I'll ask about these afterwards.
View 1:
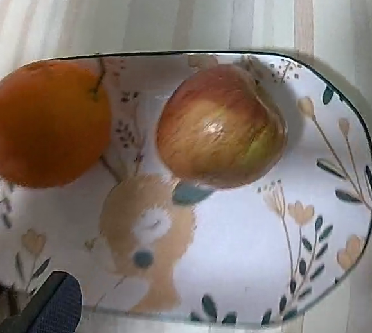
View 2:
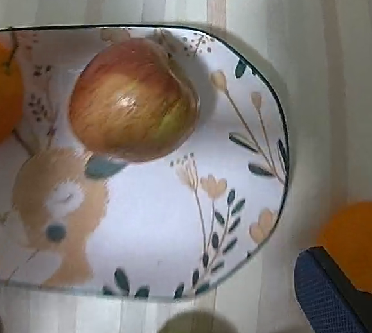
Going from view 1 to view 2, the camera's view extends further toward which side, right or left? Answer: right
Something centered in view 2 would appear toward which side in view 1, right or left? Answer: right
